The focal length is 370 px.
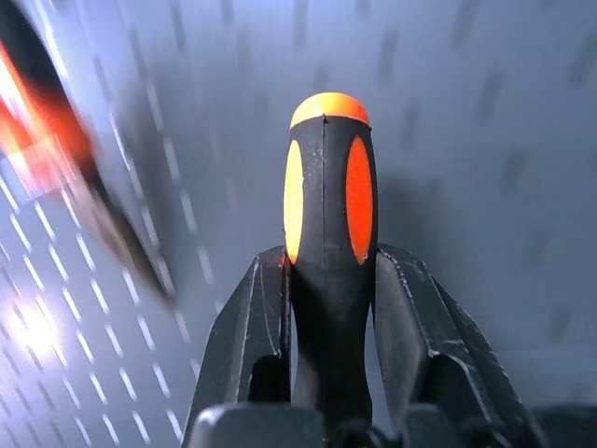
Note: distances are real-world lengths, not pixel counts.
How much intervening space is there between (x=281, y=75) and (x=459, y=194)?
7.4cm

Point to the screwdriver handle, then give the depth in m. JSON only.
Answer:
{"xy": [326, 224], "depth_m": 0.083}

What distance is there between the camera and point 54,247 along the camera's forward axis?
0.166m

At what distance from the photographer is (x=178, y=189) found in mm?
149

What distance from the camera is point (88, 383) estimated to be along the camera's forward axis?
0.594 ft

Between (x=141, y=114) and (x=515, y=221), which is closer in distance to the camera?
(x=515, y=221)

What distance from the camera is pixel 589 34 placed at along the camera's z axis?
0.104 metres

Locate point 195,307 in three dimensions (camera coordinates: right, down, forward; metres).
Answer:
(-0.043, 0.034, 0.154)

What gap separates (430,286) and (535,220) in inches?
2.49

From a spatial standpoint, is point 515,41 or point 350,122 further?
point 515,41

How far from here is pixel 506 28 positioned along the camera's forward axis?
0.108m

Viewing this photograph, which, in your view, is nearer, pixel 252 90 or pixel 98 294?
pixel 252 90

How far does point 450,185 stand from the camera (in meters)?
0.120

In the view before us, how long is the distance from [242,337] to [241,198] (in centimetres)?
8.4

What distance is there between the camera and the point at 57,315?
17.6 cm

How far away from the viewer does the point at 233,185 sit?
0.143 m

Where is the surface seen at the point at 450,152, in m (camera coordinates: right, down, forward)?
(0.049, -0.024, 0.119)

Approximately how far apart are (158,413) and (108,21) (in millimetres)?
170
